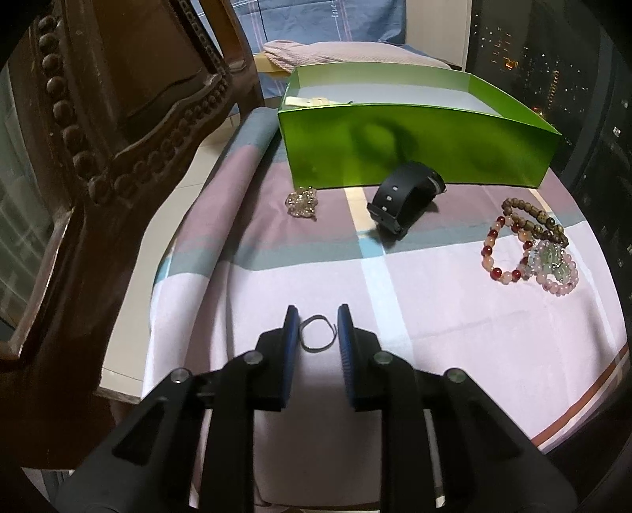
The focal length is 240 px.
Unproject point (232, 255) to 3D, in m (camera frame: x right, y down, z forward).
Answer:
(-0.054, 0.003, 0.151)

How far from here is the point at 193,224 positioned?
13.0 centimetres

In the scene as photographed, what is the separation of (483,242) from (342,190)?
120mm

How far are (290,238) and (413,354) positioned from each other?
0.109m

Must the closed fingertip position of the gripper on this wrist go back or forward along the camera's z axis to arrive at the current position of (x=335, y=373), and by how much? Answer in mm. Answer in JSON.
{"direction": "back", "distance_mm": 20}

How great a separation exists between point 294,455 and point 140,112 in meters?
0.195

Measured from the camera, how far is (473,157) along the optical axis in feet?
0.535

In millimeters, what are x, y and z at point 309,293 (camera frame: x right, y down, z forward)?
(-3, 25, 140)

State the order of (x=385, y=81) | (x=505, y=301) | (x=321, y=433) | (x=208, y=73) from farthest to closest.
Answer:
(x=385, y=81) > (x=208, y=73) > (x=505, y=301) > (x=321, y=433)

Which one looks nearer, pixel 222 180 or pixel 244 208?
pixel 222 180

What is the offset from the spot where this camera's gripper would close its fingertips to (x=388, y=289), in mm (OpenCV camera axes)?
(43, -12, 6)

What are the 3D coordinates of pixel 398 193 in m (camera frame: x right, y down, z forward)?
(0.048, -0.033, 0.131)

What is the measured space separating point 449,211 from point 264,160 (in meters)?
0.177

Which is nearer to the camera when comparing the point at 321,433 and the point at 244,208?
the point at 321,433

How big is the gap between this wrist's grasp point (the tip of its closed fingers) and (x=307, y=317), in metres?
0.005

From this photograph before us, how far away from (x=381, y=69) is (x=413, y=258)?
0.285m

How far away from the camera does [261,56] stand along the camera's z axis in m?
0.356

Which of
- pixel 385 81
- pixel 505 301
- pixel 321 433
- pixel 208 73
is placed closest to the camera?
pixel 321 433

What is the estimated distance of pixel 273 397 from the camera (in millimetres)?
61

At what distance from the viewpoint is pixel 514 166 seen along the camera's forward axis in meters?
0.164

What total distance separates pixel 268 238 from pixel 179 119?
10.4 cm

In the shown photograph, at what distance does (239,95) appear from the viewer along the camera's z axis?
0.211 metres

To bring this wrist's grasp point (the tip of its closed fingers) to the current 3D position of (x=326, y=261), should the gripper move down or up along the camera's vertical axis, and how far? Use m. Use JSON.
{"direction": "up", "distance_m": 0.028}

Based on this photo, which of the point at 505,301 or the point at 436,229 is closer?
the point at 505,301

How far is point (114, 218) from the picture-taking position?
3.05 inches

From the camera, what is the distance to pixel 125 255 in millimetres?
83

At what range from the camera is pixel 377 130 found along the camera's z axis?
15.3 centimetres
